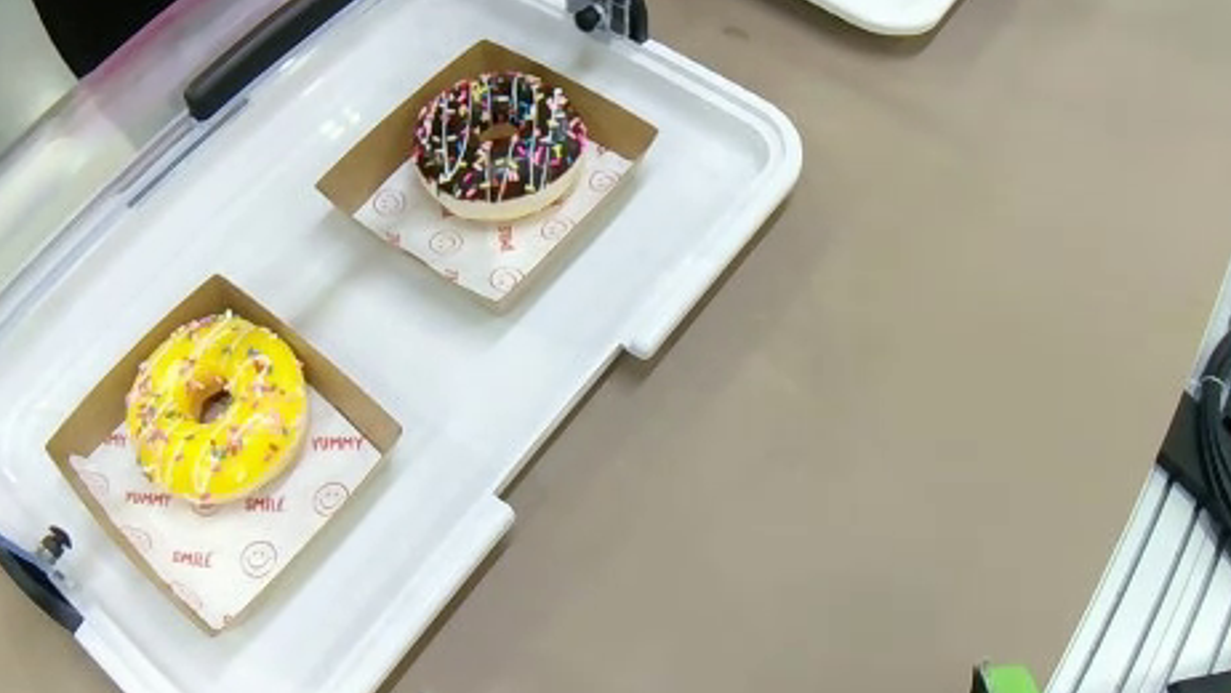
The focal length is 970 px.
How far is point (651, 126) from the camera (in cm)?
51.3
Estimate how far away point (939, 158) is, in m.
0.570
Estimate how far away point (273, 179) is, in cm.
51.5
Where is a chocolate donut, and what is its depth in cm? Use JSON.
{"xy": [499, 142], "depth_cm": 49.2}
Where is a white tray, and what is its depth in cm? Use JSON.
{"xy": [475, 382], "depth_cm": 47.0}
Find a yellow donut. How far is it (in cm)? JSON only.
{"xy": [209, 462], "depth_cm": 40.9}
